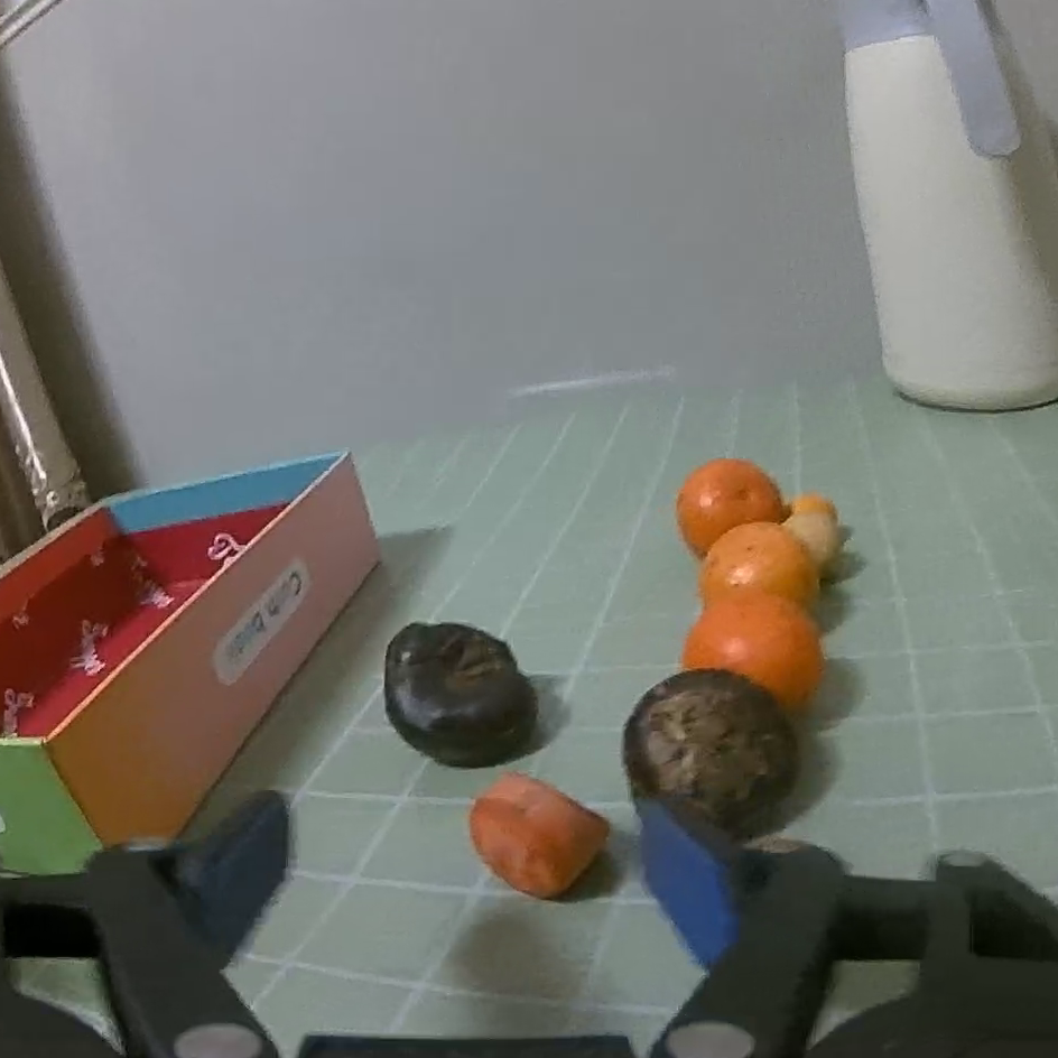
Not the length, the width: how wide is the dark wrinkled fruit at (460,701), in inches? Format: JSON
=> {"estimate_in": 1.9}
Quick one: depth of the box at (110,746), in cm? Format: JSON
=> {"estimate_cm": 23.4}
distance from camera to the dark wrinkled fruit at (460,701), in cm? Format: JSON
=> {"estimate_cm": 25.3}
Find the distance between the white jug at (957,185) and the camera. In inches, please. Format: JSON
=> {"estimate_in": 13.6}
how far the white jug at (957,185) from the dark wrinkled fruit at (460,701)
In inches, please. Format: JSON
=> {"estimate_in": 14.8}
